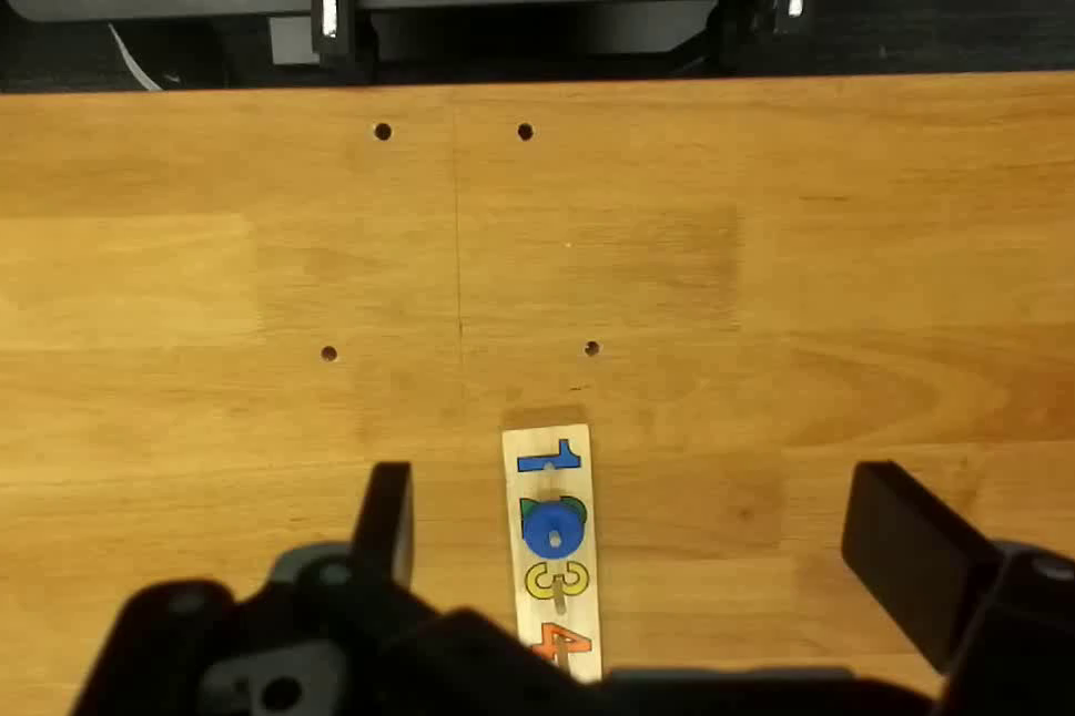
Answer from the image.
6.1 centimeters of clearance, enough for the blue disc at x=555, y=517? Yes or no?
yes
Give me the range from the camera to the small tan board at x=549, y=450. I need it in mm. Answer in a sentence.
In camera coordinates, the small tan board at x=549, y=450 has a depth of 509 millimeters.
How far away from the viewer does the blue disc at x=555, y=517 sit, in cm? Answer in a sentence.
Seen from the camera, the blue disc at x=555, y=517 lies at a depth of 51.5 centimeters.
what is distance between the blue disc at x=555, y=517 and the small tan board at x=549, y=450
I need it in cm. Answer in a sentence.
The blue disc at x=555, y=517 and the small tan board at x=549, y=450 are 4.3 centimeters apart.
